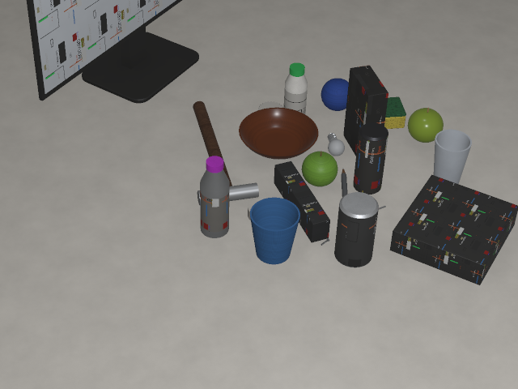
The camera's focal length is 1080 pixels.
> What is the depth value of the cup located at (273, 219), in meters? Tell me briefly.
The cup located at (273, 219) sits about 1.89 meters away.
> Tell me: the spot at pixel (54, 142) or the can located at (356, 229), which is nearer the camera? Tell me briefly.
It looks like the can located at (356, 229) is nearer.
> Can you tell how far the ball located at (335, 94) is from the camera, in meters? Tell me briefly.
Maybe 2.16 meters.
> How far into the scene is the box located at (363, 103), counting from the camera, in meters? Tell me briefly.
The box located at (363, 103) sits about 2.01 meters away.
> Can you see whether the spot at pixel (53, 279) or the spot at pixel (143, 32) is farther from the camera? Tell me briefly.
My answer is the spot at pixel (143, 32).
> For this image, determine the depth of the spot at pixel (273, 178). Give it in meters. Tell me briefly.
Roughly 2.04 meters.
